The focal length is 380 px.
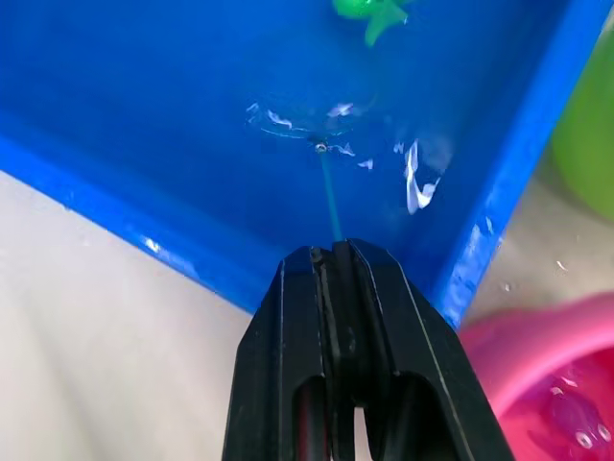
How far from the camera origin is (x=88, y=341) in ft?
0.644

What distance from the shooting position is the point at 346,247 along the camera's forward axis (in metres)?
0.084

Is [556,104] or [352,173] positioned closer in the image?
[556,104]

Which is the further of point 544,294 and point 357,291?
point 544,294

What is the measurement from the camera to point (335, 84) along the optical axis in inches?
6.37

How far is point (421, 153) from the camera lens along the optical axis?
0.157m

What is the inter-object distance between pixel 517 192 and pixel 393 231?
63 millimetres

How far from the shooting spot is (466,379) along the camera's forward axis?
0.182ft

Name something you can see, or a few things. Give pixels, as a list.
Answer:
- net (328, 197)

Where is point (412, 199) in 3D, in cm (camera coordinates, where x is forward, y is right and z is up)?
(15.5, 4.4, 1.2)

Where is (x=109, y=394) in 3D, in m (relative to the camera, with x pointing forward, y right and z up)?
(0.192, -0.102, -0.086)

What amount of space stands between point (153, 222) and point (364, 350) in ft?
0.237

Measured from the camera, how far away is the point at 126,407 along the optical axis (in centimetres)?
19.0

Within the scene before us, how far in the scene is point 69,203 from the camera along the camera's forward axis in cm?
11.5

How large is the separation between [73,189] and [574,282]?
19.7cm

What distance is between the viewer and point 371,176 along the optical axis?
0.156 m

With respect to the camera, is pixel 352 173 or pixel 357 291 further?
pixel 352 173

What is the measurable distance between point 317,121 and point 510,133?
0.083 metres
